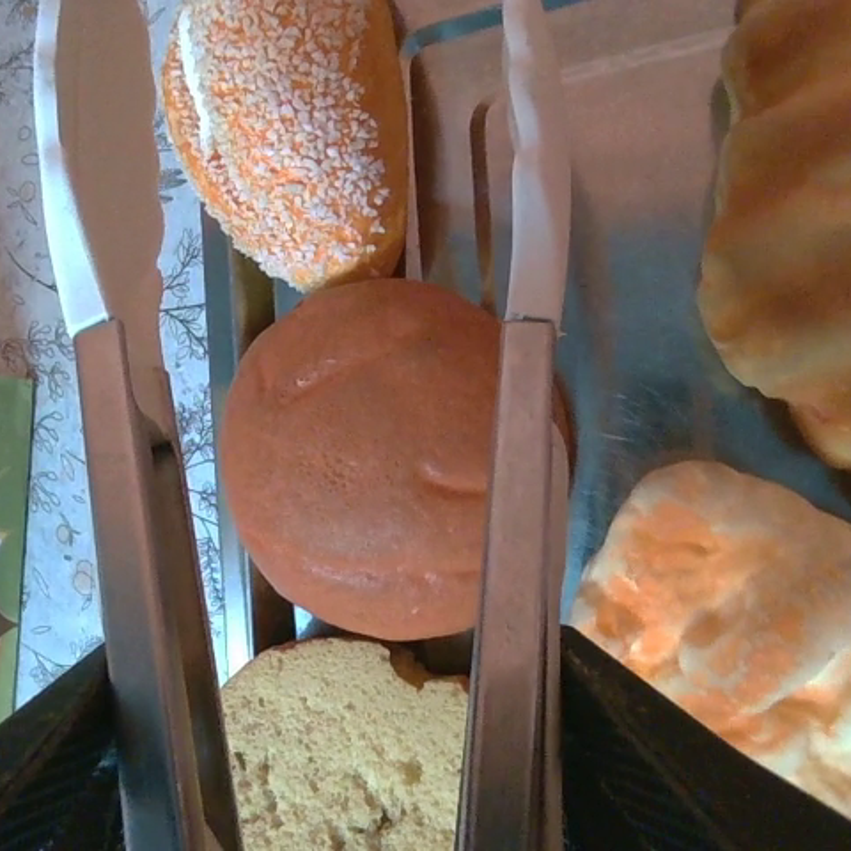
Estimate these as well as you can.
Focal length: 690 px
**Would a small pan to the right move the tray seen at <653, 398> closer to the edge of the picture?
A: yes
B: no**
B

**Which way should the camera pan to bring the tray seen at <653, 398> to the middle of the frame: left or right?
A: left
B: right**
B

